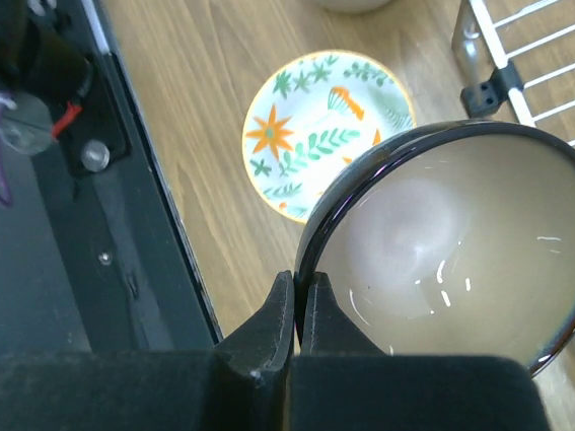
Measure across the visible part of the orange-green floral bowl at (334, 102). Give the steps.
Physical size ≈ 12.0 cm
Opposite edges: (251, 181), (384, 66)
Size in pixels = √((384 − 251)² + (181 − 66)²) = 176 px
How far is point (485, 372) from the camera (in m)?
0.033
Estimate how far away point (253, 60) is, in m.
0.359
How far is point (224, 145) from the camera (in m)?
0.362
